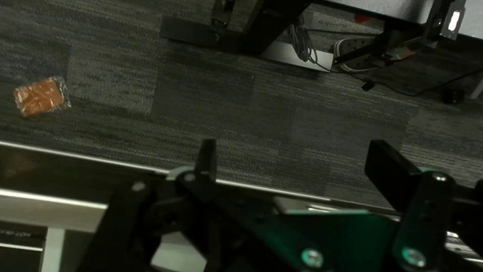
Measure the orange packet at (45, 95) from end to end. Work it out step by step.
Real size ~ 20.3 cm
Edge pixels: (15, 103), (67, 90)
Apparent size = sqrt((67 - 15)**2 + (103 - 90)**2) = 54 px
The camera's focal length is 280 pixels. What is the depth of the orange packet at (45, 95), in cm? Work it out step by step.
Depth = focal length * real size / apparent size = 280 * 20.3 / 54 = 105.3 cm
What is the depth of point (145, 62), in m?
1.145
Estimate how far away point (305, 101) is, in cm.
122.0
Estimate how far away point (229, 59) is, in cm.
117.6
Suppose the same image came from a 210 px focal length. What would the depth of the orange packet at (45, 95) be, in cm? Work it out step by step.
Depth = focal length * real size / apparent size = 210 * 20.3 / 54 = 78.9 cm
